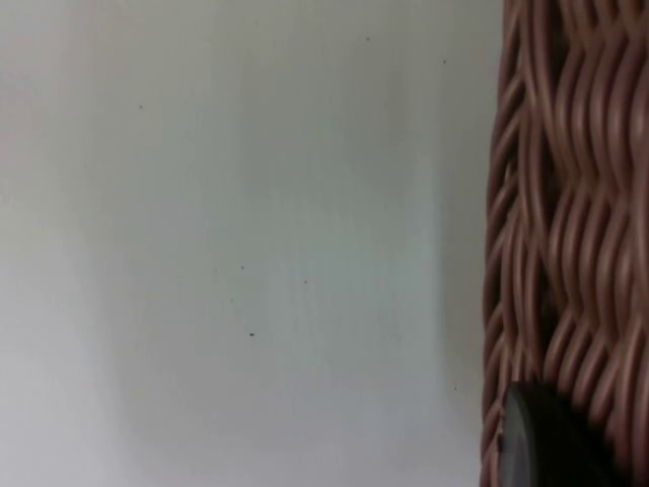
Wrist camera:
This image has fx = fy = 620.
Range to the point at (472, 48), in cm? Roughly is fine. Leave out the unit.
23
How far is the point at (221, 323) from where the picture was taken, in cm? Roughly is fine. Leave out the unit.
22
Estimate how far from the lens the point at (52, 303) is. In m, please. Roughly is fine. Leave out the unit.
0.20
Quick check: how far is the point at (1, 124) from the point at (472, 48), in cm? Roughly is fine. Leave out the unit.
16
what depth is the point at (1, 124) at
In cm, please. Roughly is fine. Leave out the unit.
19
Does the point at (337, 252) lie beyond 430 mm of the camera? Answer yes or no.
no
